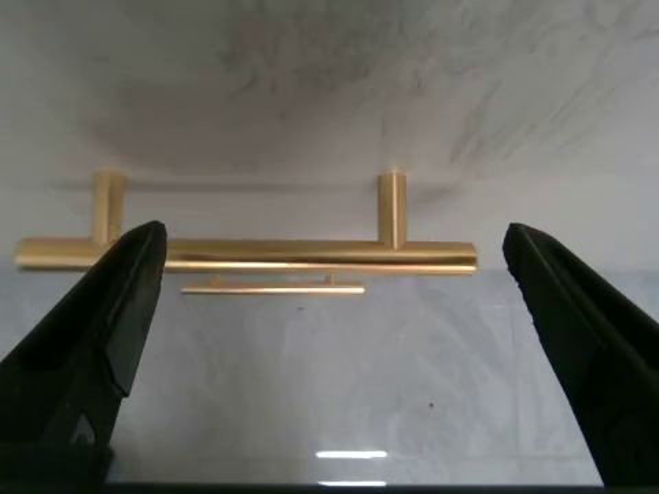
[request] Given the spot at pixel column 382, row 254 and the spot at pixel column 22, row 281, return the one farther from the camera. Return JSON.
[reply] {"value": "spot at pixel column 22, row 281"}
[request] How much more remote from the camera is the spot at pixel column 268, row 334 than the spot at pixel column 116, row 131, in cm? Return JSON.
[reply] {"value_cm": 41.0}
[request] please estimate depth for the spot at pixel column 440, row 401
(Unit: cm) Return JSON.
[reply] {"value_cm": 57.9}
